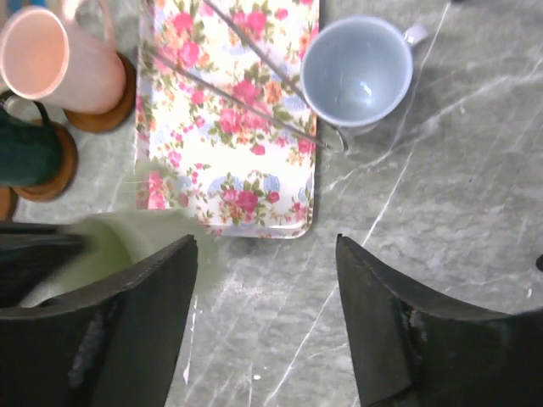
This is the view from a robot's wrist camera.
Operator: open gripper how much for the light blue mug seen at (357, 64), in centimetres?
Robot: 8.5 cm
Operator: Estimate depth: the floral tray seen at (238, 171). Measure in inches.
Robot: 14.9 in
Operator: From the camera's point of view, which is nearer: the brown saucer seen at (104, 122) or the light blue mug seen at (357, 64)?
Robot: the light blue mug
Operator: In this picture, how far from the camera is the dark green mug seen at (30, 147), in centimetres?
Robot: 38.3 cm
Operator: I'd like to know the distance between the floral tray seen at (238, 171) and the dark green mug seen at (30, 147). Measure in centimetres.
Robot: 24.4 cm
